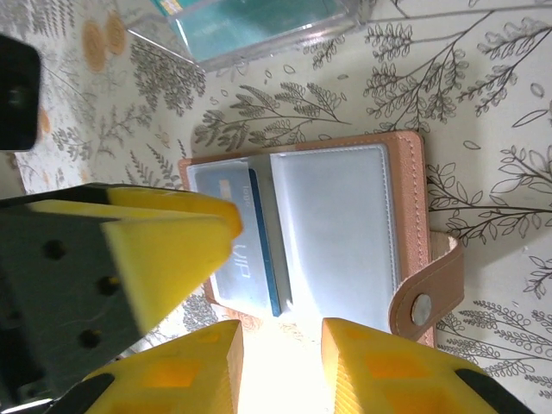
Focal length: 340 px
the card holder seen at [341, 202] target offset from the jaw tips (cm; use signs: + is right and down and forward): [+2.7, -1.2, +6.4]
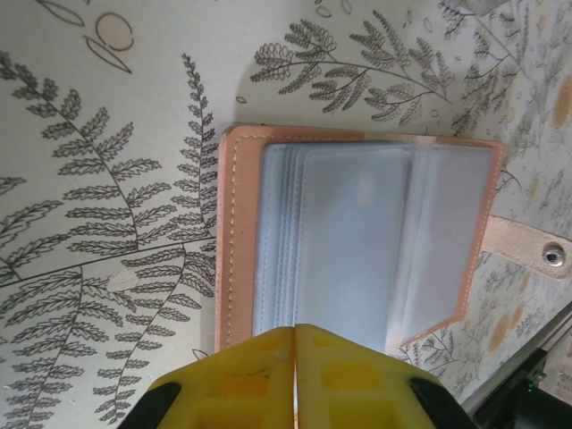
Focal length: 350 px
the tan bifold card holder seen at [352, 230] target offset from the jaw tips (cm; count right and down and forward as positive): [+2.0, -1.5, +3.6]
